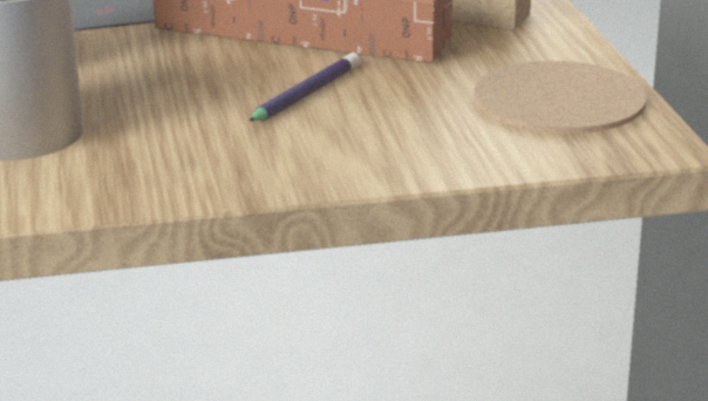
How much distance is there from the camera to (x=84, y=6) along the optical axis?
110.1 centimetres

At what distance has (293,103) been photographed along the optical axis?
94.6cm

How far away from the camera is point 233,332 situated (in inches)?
79.66

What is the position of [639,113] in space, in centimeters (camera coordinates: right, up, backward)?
(17.0, 5.2, -93.0)

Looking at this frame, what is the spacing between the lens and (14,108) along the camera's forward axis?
86.8cm

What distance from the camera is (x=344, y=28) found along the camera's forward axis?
1012mm

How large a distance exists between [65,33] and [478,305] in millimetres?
1270

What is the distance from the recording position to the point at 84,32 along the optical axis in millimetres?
1061

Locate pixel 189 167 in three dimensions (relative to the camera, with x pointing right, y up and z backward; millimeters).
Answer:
(-91, 19, -872)

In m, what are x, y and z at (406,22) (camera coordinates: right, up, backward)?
(0.033, 0.113, -0.995)

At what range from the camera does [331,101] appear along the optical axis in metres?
0.953

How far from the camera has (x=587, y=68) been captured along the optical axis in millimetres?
987

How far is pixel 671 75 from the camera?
163.6cm
